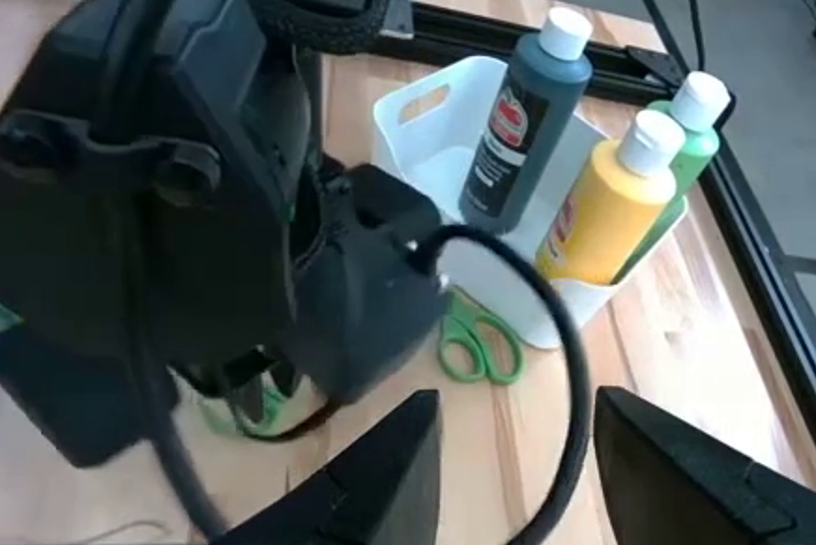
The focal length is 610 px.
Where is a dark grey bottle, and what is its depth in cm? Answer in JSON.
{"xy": [547, 75], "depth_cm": 35.7}
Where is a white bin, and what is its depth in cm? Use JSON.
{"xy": [423, 145], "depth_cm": 46.6}
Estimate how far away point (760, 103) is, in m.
2.688
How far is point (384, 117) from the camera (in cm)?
39.7
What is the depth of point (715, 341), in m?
0.470
